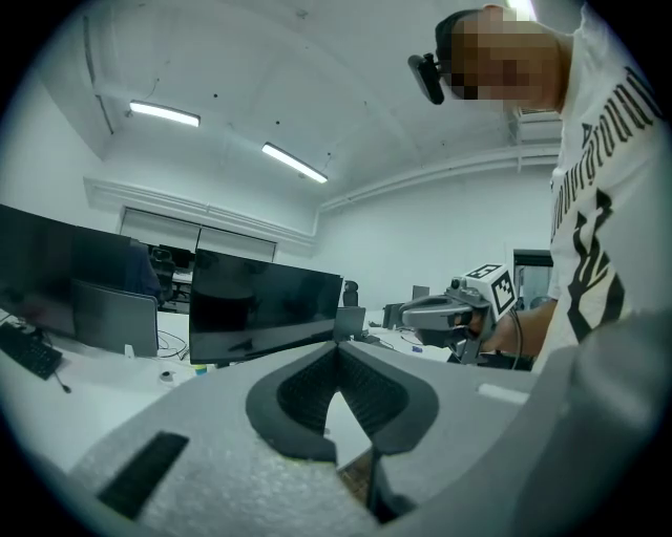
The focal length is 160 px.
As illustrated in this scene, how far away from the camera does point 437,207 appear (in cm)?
220.2

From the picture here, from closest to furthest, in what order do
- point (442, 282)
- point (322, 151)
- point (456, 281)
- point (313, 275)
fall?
point (456, 281)
point (313, 275)
point (442, 282)
point (322, 151)

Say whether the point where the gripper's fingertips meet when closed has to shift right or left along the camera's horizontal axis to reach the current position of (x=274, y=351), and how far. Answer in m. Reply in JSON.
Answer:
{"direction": "left", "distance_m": 0.254}

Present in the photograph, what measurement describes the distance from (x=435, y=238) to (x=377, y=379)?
8.681 feet

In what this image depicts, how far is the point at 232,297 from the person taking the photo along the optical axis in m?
0.45

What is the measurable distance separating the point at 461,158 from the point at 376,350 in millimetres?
2725

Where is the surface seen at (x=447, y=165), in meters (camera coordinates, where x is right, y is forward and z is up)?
(1.581, 1.737, 1.435)

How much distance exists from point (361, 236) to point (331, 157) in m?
1.72

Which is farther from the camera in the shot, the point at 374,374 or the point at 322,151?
the point at 322,151

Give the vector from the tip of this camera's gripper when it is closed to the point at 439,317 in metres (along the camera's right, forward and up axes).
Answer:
(0.136, 0.082, -0.018)

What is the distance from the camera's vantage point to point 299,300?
0.64 metres

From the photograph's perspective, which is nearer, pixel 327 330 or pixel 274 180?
pixel 327 330

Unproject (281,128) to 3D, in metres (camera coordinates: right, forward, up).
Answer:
(-0.925, 2.132, 2.375)

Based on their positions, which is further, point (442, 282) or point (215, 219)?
point (215, 219)

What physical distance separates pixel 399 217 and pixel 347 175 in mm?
1592

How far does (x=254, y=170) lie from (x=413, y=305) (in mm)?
4102

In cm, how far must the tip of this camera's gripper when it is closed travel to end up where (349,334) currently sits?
106.3

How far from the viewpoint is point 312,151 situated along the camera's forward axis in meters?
2.66

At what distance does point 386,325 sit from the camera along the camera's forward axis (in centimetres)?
144.9

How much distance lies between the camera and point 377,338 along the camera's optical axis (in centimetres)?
117.3

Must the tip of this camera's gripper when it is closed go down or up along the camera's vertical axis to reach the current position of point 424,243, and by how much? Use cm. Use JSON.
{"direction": "up", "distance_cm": 41.1}

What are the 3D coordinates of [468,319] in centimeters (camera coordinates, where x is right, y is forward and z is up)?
(19.3, 18.4, -7.7)

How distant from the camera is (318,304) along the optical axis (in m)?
0.71

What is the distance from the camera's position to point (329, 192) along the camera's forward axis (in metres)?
3.99

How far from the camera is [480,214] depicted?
1.72 m

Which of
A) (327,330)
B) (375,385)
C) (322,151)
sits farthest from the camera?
(322,151)

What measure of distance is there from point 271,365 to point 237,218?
3660 mm
